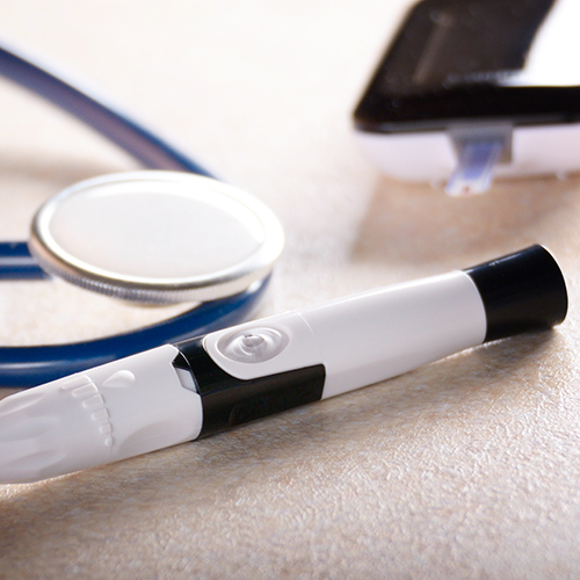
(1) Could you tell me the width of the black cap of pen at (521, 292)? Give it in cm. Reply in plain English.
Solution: Probably around 1.5 cm.
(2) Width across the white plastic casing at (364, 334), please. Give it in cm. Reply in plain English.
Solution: Around 1.6 cm, I'd say.
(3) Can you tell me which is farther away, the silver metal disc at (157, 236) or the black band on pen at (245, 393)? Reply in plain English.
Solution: The silver metal disc, I'd say.
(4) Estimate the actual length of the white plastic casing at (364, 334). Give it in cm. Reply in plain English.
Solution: I'd put the white plastic casing at (364, 334) at 4.9 cm.
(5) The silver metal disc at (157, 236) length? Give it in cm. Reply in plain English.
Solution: Looks like 4.9 cm.
